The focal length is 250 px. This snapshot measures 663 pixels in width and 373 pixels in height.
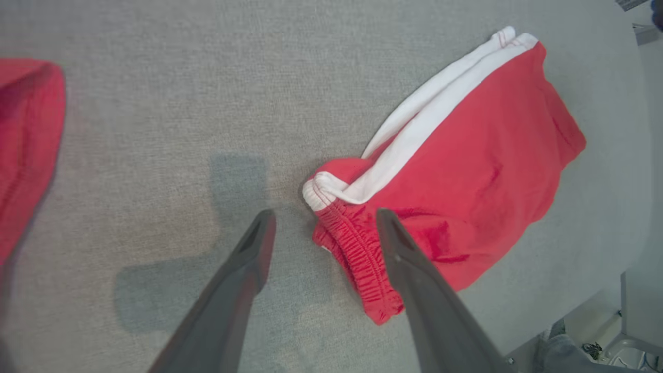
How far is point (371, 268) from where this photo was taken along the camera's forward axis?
0.170 meters

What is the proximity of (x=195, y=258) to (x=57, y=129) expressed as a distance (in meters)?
0.110

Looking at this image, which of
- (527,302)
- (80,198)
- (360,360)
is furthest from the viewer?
(527,302)

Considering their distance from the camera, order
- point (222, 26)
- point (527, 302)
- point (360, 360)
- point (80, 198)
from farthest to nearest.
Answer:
point (527, 302)
point (360, 360)
point (222, 26)
point (80, 198)

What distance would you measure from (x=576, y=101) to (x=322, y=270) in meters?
0.390

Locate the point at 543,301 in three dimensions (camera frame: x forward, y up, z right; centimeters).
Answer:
(30.5, -14.8, 26.5)

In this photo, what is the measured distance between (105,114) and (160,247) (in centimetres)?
8.9

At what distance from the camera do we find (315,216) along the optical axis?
0.634 ft

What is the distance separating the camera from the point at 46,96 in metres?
0.139

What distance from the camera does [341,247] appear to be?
17.2 centimetres

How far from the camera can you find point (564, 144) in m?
0.257

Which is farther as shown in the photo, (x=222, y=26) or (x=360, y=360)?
(x=360, y=360)

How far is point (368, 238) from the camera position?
17.1 centimetres

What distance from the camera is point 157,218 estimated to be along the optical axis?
0.161 metres

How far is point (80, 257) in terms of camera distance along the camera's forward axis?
5.83 inches

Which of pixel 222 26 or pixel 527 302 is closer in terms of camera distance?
pixel 222 26

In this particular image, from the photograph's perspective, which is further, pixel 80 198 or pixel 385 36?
pixel 385 36

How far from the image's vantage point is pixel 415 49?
0.230 metres

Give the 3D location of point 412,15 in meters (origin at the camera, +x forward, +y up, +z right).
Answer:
(0.233, 0.153, 0.078)

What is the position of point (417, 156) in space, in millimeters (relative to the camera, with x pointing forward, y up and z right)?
(197, 19, 69)

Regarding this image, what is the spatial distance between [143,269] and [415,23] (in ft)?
0.953

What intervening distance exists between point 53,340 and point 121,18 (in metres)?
0.204

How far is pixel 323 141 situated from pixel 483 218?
0.474 feet
